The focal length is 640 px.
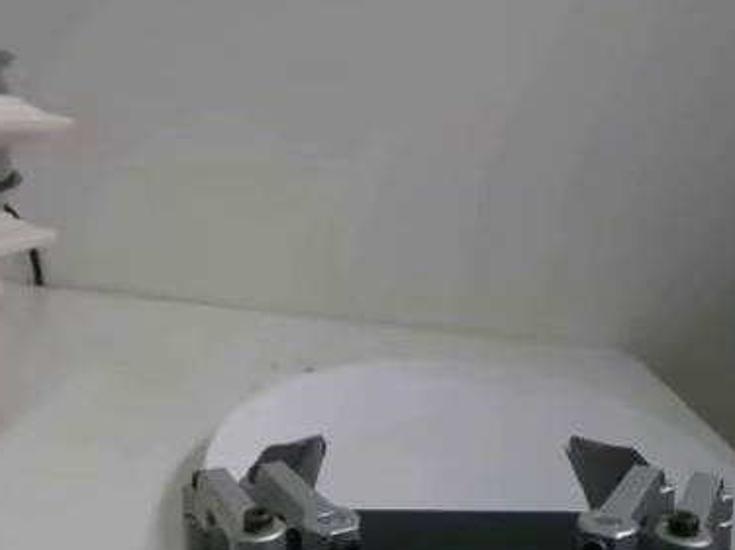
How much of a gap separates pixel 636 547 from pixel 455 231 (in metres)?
0.53

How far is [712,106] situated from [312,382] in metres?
0.48

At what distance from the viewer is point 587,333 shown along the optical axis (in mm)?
678

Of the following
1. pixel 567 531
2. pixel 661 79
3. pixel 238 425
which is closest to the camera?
pixel 567 531

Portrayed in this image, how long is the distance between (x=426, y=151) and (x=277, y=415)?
33.8cm

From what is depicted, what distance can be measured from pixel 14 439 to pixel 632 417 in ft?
1.31

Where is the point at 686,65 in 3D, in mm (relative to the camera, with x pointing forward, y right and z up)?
(608, 312, 205)

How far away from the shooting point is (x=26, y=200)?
2.188 feet

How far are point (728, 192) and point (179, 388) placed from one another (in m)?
0.56

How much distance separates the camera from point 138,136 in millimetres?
648

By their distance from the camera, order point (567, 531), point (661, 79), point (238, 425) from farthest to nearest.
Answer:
1. point (661, 79)
2. point (238, 425)
3. point (567, 531)

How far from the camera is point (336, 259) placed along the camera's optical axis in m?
0.67

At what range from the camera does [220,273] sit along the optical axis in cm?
67.6

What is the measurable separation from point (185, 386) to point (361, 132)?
0.30 meters

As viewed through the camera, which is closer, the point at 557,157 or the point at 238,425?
the point at 238,425

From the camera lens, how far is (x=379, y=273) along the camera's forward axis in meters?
0.67

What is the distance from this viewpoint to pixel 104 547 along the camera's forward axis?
0.31m

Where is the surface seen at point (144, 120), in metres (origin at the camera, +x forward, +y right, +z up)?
(0.644, -0.214, 0.149)

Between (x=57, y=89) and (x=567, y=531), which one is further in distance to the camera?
(x=57, y=89)

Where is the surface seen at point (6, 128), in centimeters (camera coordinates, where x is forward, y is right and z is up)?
(30.5, -16.2, 6.6)

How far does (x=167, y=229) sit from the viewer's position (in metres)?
0.67

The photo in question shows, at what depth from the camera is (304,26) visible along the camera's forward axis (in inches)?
24.31

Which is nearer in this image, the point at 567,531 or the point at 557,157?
the point at 567,531
